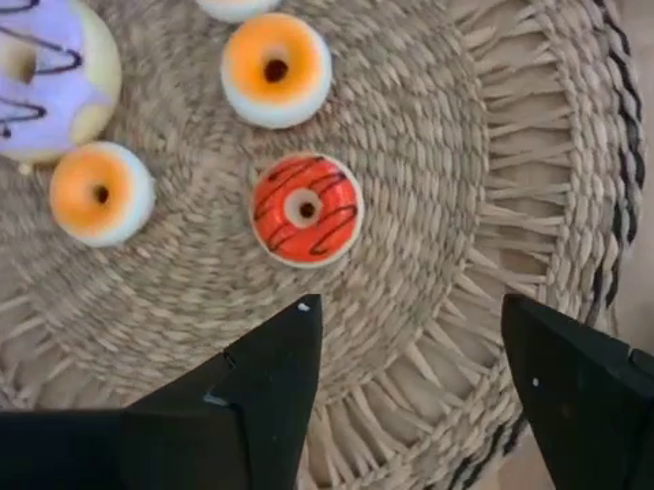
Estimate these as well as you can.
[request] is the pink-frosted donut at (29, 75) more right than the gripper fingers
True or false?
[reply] false
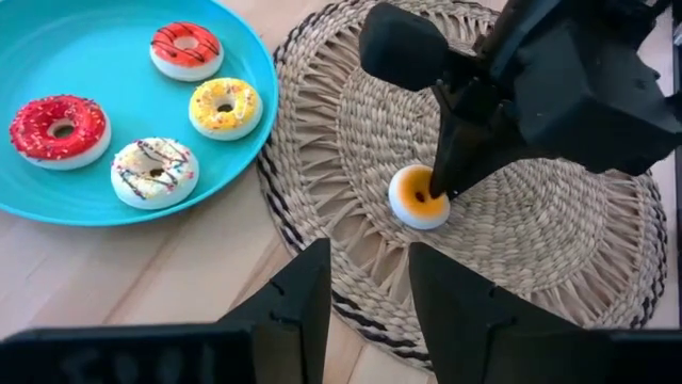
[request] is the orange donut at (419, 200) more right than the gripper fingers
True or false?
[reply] true
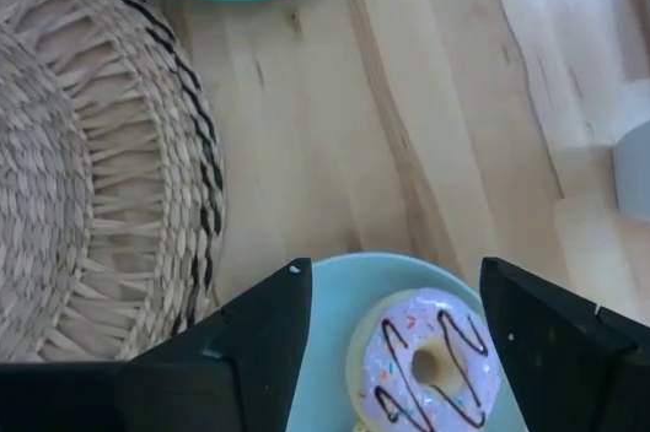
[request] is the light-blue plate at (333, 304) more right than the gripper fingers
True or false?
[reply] false
